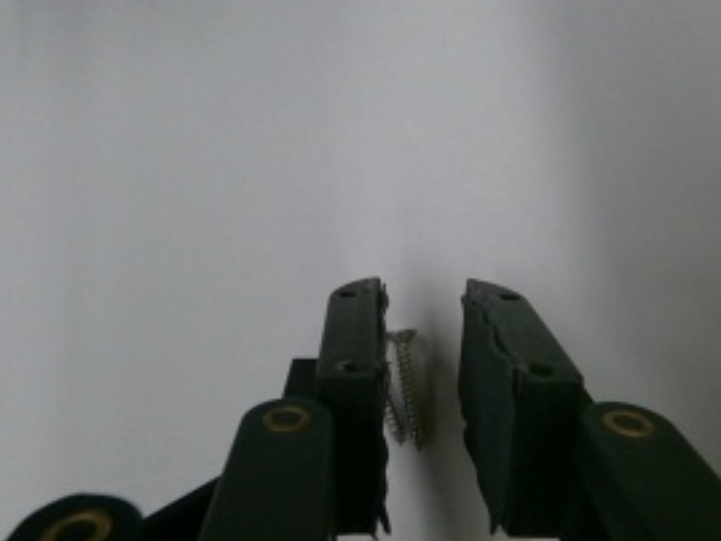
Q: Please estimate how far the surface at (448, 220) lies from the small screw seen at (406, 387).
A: Around 1.5 inches, point to point.
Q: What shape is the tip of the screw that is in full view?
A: It narrows to a point.
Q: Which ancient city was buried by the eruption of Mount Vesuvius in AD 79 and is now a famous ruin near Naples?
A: It was Pompeii.
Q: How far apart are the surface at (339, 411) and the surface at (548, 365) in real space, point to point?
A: Just about 1.0 inches.
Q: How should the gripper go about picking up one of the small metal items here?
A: Centre the jaws over just one of them first, then close slowly and gently so it doesn't slip or roll away.
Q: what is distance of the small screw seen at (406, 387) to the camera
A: The depth is 4.7 inches.
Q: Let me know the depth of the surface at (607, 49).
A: Depth: 5.3 inches.
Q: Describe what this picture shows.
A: Two dark gripper jaws are open over a plain pale surface, with a couple of small metal screws lying between them, close to the left jaw.
